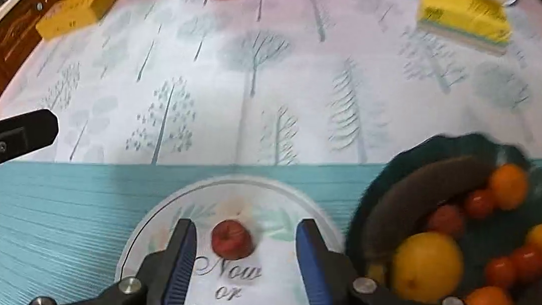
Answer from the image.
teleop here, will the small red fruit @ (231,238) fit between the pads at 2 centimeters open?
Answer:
no
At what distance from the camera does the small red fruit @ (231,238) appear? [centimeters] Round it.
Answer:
22 centimeters
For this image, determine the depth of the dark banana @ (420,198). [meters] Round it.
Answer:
0.20 meters
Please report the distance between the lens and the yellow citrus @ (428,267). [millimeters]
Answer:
156 millimeters
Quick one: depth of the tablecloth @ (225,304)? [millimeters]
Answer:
218 millimeters
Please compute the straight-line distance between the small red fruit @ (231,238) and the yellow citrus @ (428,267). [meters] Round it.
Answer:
0.14 meters
